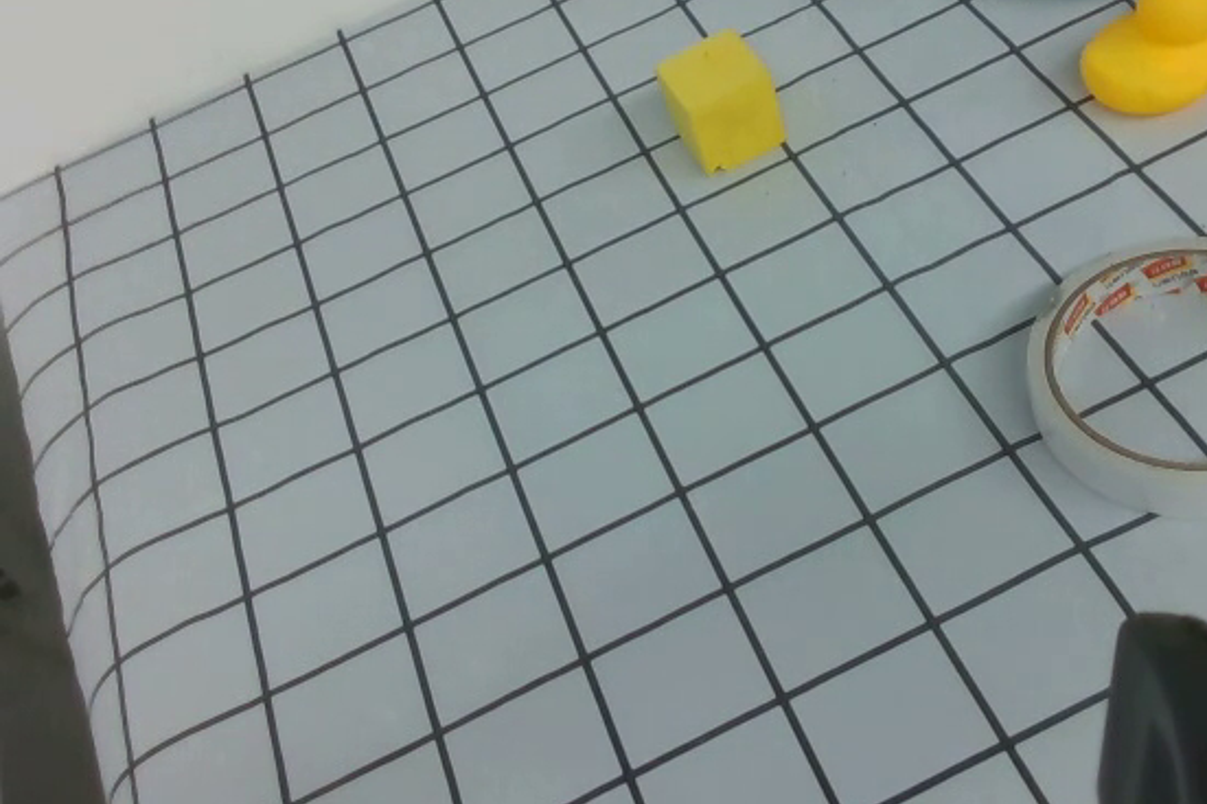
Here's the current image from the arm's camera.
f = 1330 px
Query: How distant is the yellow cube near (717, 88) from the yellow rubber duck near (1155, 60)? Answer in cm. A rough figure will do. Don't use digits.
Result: Fifteen centimetres
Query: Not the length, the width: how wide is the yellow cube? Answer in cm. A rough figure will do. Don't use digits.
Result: Four centimetres
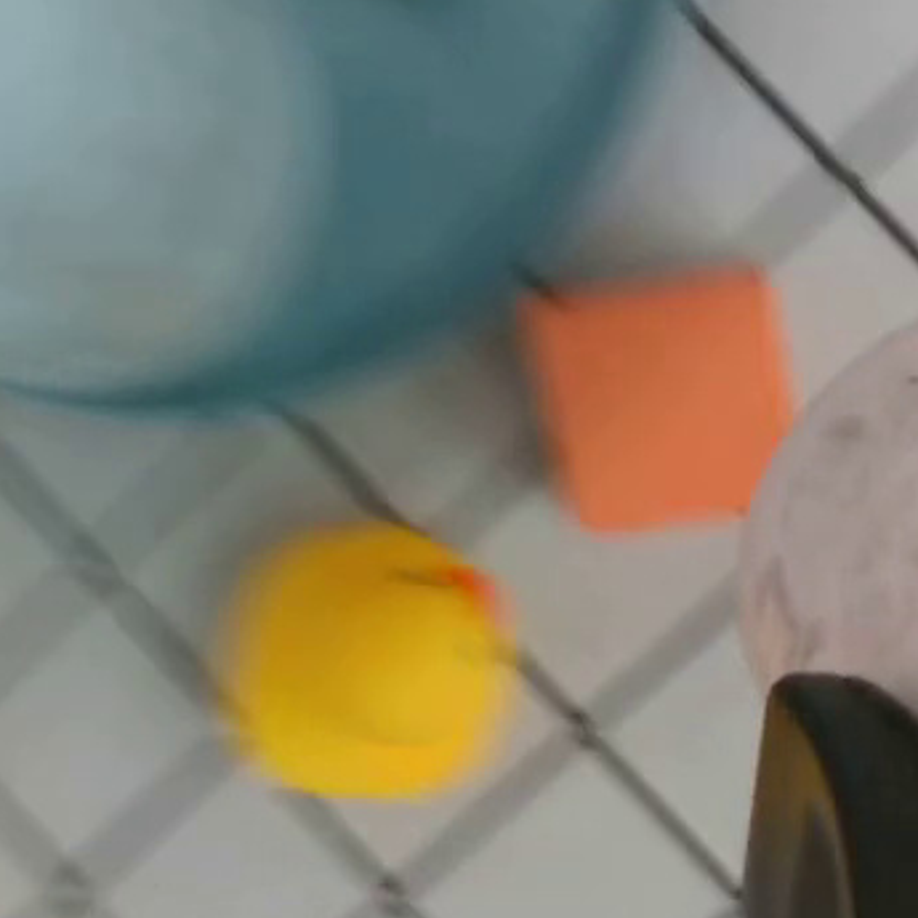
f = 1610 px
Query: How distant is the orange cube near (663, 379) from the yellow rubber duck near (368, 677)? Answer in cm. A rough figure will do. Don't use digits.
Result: Seven centimetres
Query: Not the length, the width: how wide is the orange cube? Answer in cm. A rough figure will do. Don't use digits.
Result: Four centimetres
